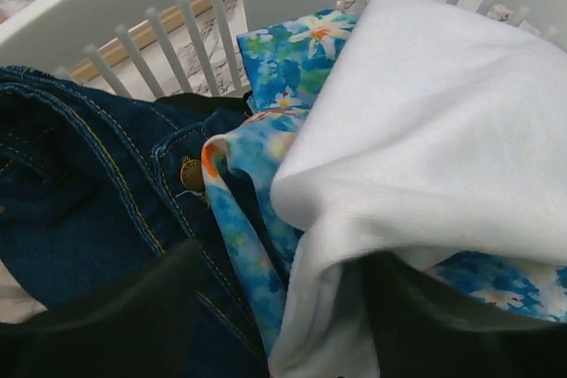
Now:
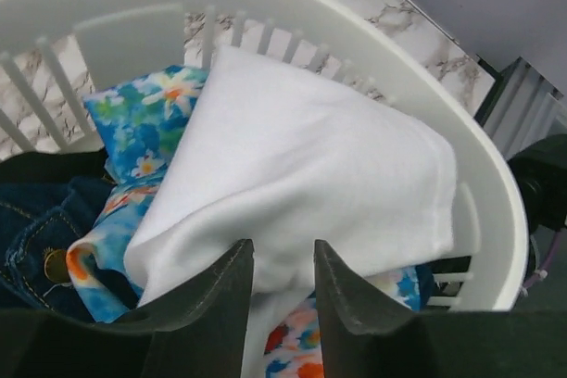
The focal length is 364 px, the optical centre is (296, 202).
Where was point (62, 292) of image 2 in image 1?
[191, 199]
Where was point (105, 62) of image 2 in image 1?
[261, 12]
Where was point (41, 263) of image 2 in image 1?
[178, 166]
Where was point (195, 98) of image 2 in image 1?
[341, 39]
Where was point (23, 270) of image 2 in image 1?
[163, 166]
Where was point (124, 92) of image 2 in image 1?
[274, 30]
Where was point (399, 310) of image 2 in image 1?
on the gripper
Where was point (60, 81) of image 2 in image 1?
[222, 27]
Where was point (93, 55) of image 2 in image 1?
[252, 3]
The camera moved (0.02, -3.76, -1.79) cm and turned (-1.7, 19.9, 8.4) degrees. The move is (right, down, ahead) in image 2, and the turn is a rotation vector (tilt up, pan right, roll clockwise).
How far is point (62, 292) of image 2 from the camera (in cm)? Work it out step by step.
In image 1: (191, 199)
Lens distortion: small
With the camera's turn undone = (191, 199) rotated by (1.7, -19.9, -8.4) degrees = (32, 215)
Shift in y = 215 - 292 = -77 px
Pixels from centre = 215 - 202 = 13 px
Depth = (focal length * move down - pixels from centre * move ahead) / shift = (364 * (-3.76) - 13 * (-1.79)) / (-77) = (-1368.64 - (-23.27)) / (-77) = -1345.37 / (-77) = 17.5 cm
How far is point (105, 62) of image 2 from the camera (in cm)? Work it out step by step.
In image 1: (261, 12)
Lens distortion: small
With the camera's turn undone = (261, 12) rotated by (1.7, -19.9, -8.4) degrees = (88, -7)
Shift in y = -7 - 62 = -69 px
Pixels from centre = -7 - 202 = -209 px
Depth = (focal length * move down - pixels from centre * move ahead) / shift = (364 * (-3.76) - (-209) * (-1.79)) / (-69) = (-1368.64 - 374.11) / (-69) = -1742.75 / (-69) = 25.3 cm
